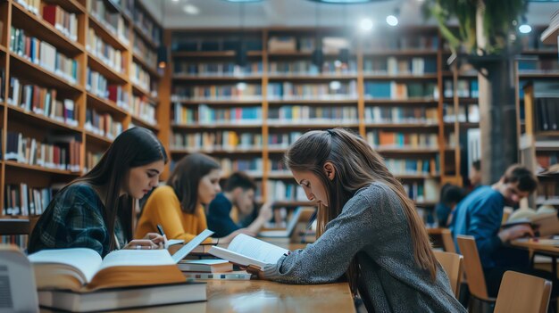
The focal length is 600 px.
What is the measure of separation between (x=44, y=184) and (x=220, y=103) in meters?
3.32

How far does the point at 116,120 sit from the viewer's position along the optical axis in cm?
623

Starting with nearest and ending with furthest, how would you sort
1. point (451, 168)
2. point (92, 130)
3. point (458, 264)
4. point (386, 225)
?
point (386, 225)
point (458, 264)
point (92, 130)
point (451, 168)

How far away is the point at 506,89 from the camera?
16.5 ft

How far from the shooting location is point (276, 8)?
7352mm

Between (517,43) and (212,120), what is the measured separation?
390cm

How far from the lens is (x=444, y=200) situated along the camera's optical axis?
613 centimetres

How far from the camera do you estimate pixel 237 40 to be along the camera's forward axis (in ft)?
25.8

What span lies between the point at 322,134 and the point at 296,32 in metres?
6.37

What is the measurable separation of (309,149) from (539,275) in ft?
8.15

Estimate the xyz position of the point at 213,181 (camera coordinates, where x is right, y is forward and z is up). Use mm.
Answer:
(-364, 3316, -139)

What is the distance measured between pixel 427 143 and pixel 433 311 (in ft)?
20.7

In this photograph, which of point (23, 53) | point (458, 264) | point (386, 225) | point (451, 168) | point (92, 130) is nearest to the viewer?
point (386, 225)

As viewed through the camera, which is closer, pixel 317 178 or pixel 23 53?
pixel 317 178

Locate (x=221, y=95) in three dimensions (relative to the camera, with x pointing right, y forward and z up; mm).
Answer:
(-740, 7688, 780)

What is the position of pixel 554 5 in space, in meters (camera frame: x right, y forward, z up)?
(3.25, 7.06, 1.78)

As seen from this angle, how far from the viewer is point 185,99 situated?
771 centimetres

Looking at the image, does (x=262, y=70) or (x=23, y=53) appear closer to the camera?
(x=23, y=53)

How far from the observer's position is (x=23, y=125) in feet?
14.7

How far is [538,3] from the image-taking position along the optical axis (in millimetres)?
7066

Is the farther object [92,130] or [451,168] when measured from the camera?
[451,168]

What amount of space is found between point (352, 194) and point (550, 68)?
6.57 metres

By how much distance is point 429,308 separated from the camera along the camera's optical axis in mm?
1473
